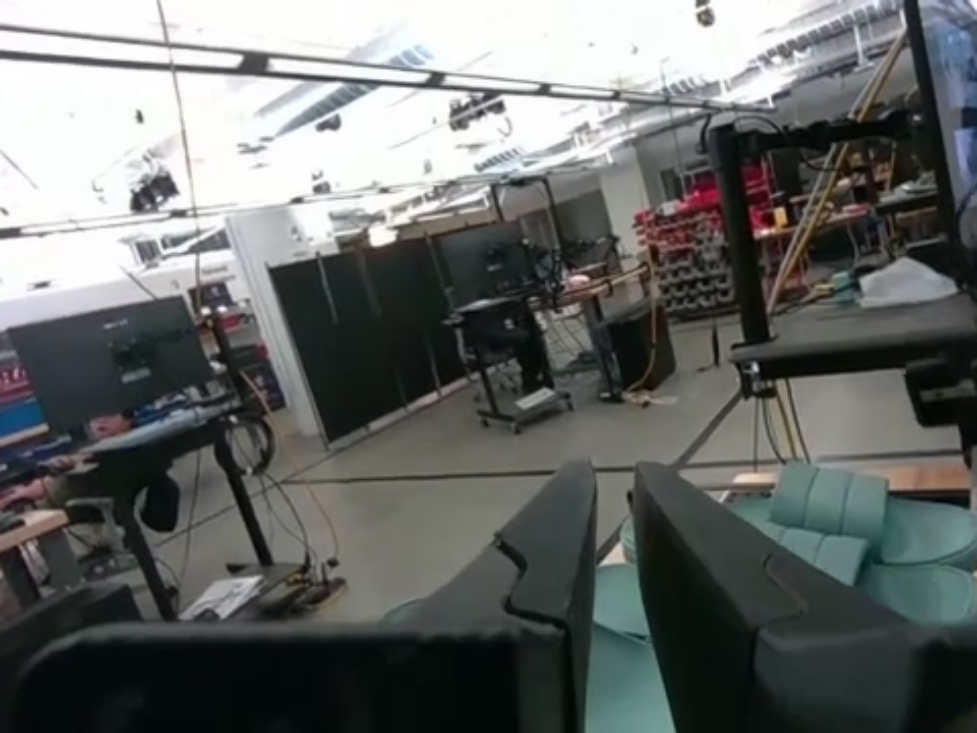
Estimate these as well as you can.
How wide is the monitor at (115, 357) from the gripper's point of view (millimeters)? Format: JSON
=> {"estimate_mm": 417}
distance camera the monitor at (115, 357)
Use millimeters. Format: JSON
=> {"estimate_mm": 2728}
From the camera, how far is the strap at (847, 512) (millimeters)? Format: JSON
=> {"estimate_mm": 454}
